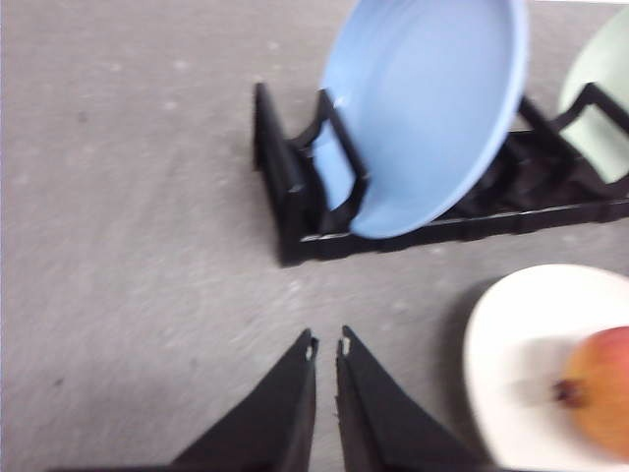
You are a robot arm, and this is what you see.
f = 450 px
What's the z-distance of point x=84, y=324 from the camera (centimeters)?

28.1cm, roughly.

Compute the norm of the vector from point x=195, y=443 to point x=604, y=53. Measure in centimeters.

Looks like 52.2cm.

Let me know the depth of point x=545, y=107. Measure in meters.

About 0.543m.

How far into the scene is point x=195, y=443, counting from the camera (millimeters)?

The camera is 74mm from point x=195, y=443.

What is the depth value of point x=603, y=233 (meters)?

It's about 0.410m away.

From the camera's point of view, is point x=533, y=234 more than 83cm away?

no

